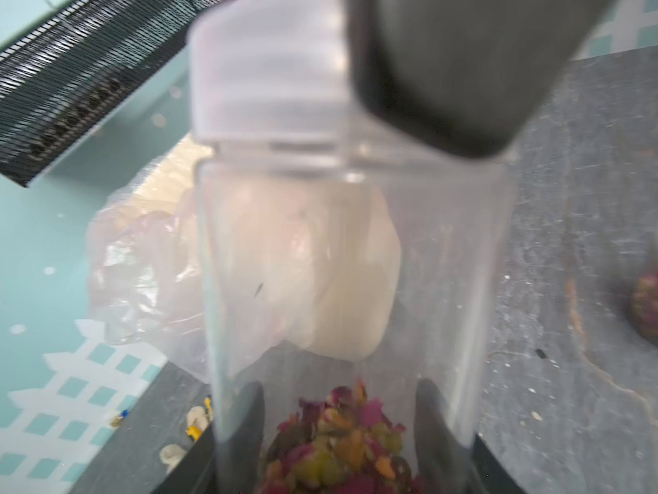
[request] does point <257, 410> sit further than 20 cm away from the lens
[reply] Nope
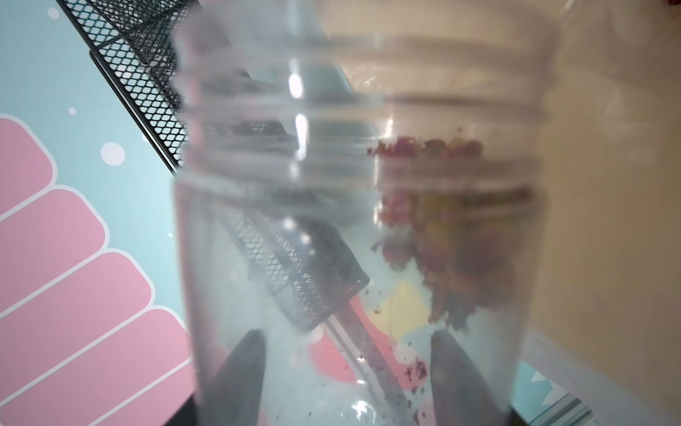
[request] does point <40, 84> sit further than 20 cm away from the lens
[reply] Yep
